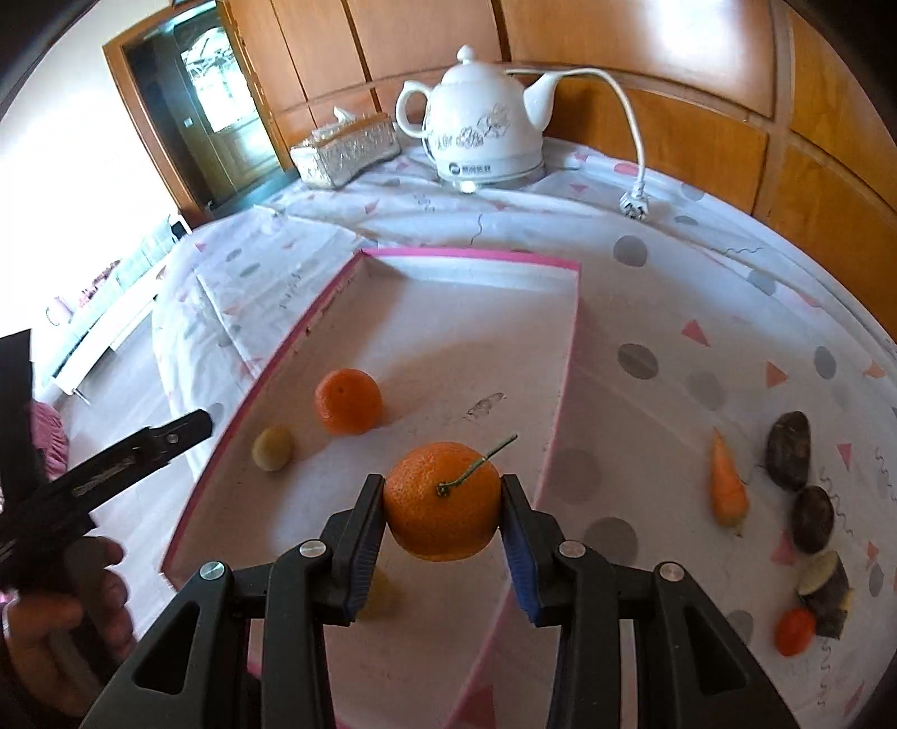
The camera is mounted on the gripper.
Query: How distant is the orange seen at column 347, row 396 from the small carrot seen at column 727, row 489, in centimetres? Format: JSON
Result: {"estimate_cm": 22}
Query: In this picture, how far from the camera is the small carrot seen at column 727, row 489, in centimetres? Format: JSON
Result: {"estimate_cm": 13}
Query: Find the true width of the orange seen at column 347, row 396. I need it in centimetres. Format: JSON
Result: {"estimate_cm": 4}
